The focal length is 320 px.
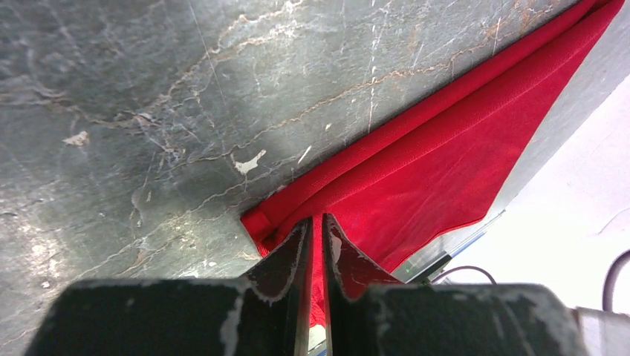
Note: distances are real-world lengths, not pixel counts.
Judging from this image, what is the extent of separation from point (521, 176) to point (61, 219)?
564 millimetres

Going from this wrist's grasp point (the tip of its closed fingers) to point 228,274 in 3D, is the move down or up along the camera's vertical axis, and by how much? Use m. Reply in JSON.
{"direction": "down", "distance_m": 0.024}

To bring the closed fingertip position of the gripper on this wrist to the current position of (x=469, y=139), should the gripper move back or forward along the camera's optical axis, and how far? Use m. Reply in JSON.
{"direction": "forward", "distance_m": 0.055}

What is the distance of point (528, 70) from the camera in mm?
159

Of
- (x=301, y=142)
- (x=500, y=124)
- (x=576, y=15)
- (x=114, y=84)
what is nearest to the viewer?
(x=114, y=84)

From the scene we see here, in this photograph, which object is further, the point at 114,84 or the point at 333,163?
the point at 333,163

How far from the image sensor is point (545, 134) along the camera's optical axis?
0.39 m

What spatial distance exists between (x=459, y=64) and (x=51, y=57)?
14.1cm

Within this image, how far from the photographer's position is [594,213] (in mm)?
567

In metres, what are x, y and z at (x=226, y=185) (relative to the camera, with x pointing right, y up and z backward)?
(-0.030, -0.002, -0.103)

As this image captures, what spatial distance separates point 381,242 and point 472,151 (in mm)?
92

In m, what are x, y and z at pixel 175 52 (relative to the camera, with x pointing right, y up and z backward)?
(-0.030, 0.026, -0.066)

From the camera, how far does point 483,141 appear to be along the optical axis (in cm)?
22.5

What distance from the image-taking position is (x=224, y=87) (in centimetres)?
7.9

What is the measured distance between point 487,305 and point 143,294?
3.5 cm

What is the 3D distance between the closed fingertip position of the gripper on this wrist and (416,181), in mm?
81

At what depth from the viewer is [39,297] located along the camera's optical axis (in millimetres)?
88

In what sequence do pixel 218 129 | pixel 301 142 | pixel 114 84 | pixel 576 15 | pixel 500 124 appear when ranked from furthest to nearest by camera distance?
pixel 500 124, pixel 576 15, pixel 301 142, pixel 218 129, pixel 114 84

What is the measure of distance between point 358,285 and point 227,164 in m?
0.05

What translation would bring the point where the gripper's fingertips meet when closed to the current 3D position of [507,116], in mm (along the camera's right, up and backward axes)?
(129, 61, -68)

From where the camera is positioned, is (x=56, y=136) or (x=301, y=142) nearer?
(x=56, y=136)

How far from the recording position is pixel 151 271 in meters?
0.11

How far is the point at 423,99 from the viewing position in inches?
5.62

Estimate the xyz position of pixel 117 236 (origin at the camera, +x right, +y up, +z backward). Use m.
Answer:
(-0.057, -0.016, -0.090)

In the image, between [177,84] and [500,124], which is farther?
[500,124]

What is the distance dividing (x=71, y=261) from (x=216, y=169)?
4.5cm

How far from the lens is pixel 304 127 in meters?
0.11
